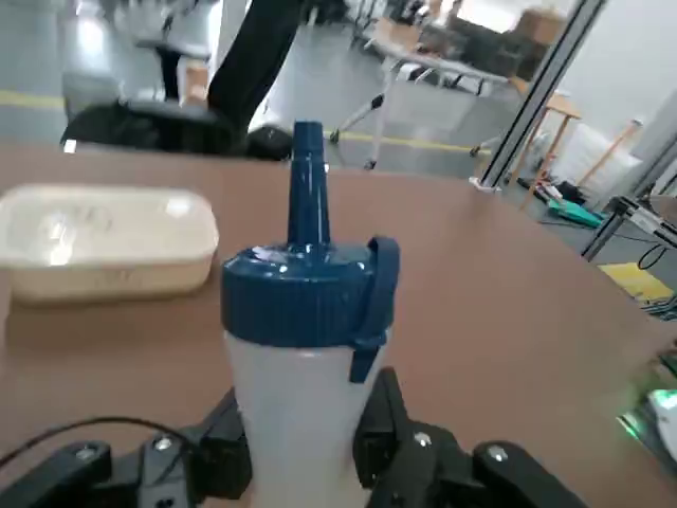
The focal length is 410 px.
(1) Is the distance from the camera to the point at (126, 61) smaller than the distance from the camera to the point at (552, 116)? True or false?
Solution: true
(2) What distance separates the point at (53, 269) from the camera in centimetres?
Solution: about 36 centimeters
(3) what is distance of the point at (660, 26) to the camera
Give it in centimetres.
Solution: about 294 centimeters
